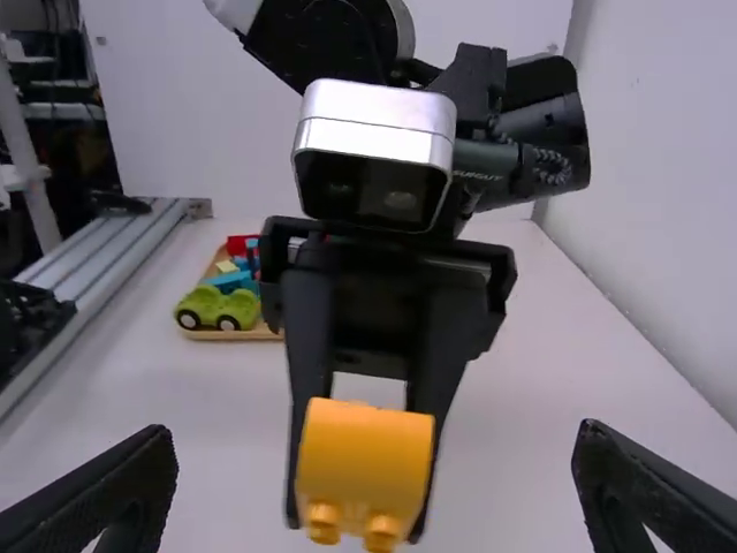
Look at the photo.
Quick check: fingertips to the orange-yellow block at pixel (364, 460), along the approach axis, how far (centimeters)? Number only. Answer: 1.0
